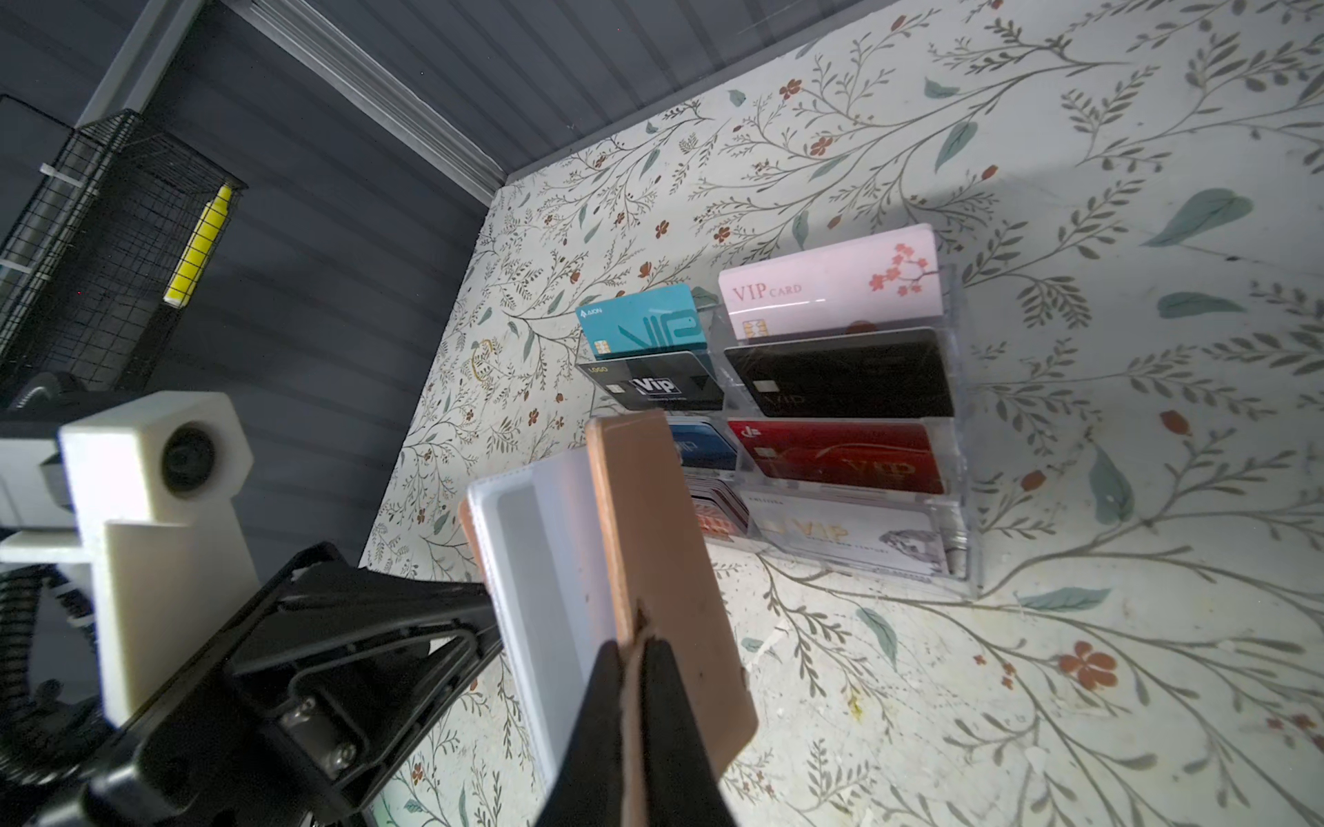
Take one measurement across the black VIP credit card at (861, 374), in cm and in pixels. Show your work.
Actual size ~ 8.3 cm
Edge pixels: (742, 380), (944, 371)
Apparent size = sqrt((944 - 742)**2 + (380 - 371)**2) = 202 px
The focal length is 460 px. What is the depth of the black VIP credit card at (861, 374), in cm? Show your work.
Distance from the camera = focal length * actual size / apparent size = 460 * 8.3 / 202 = 18.9 cm
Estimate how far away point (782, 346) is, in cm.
19.9
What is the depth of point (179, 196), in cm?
51.5
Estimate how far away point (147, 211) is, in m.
0.500
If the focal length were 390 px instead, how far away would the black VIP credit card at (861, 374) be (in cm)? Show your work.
Distance from the camera = focal length * actual size / apparent size = 390 * 8.3 / 202 = 16.0 cm
